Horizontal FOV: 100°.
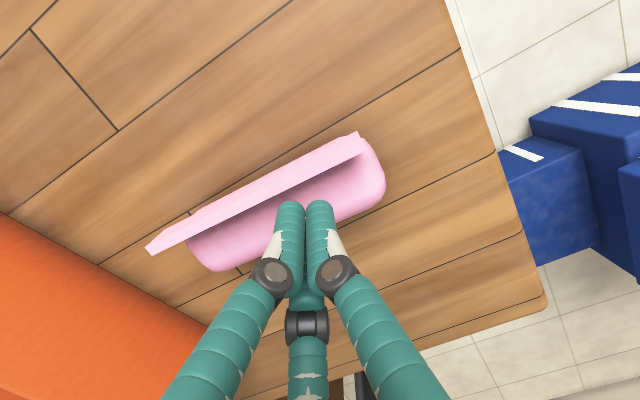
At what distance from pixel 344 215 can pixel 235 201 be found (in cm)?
8.2

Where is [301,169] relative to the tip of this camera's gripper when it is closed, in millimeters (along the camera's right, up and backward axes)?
(-5, 33, -37)

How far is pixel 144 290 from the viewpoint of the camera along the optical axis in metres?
0.313

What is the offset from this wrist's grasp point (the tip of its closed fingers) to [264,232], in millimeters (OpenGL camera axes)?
(-37, -12, -86)

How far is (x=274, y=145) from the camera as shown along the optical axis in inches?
9.33

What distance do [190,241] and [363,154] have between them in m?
0.157

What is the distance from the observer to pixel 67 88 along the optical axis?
22.5 cm

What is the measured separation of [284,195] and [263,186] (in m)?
0.030

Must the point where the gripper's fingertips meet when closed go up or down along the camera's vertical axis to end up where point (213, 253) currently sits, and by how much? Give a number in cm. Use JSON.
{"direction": "down", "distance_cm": 3.0}

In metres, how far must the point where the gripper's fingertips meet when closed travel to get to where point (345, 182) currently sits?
0.075

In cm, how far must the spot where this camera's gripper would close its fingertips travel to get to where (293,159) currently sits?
12.4

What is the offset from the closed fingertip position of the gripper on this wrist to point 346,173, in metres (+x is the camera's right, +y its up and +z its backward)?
(0.026, 0.033, -0.063)

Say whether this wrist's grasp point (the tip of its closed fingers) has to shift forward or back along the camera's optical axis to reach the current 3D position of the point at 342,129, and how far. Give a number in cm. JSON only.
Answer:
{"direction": "forward", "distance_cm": 10.0}

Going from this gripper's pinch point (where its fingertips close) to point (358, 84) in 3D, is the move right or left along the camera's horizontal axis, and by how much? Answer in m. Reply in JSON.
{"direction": "right", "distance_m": 0.037}

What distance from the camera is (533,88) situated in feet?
3.075

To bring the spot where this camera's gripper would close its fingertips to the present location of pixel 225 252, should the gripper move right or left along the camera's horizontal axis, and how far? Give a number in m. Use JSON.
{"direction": "left", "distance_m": 0.072}

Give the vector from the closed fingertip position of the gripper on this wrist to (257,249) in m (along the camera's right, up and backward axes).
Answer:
(-0.045, -0.027, -0.095)

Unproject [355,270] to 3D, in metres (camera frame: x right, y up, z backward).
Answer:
(0.011, -0.023, -0.087)

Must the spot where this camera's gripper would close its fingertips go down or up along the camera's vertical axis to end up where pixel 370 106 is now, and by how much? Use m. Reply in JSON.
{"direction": "up", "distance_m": 0.090}

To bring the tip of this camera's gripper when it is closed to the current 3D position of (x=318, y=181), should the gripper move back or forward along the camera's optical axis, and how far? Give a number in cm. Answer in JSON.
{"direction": "forward", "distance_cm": 6.8}
